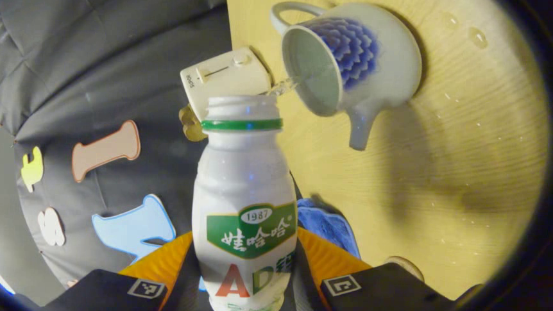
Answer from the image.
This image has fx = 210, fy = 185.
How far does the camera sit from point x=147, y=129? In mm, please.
Somewhere near 514 mm.
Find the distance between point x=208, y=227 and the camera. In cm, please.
Around 9.1 cm.
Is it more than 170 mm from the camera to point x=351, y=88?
no
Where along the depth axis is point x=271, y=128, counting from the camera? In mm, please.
Depth: 93 mm.
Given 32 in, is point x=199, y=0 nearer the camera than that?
yes
